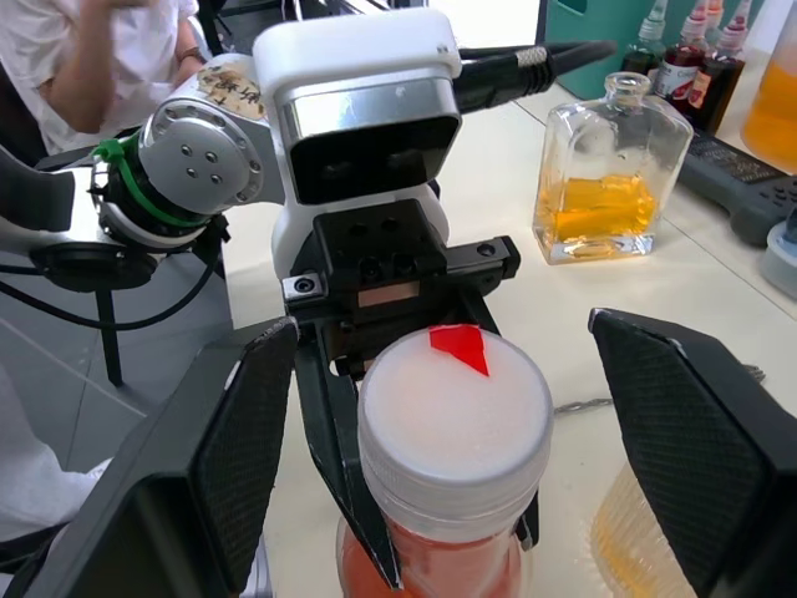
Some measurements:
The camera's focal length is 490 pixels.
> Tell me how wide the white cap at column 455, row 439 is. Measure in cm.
roughly 3.5 cm
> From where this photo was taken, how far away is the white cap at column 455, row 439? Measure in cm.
The depth is 8.8 cm.
